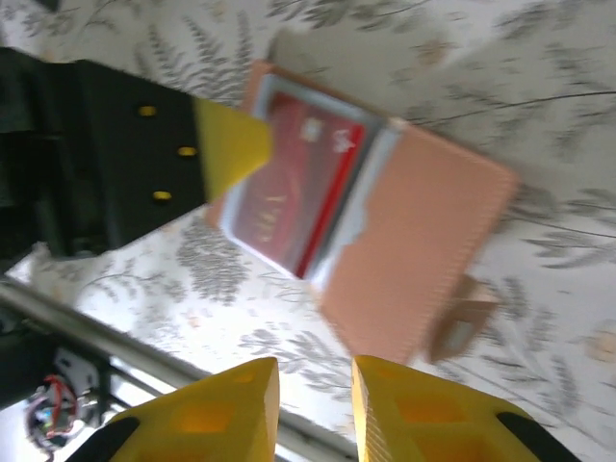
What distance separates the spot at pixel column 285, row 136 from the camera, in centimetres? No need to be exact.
19 cm.
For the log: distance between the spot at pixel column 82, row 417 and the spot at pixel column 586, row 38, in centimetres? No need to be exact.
45 cm.
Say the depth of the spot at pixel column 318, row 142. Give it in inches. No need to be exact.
7 in.
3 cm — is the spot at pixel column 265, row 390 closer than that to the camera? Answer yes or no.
No.
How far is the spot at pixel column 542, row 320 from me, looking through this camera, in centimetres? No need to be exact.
17 cm.
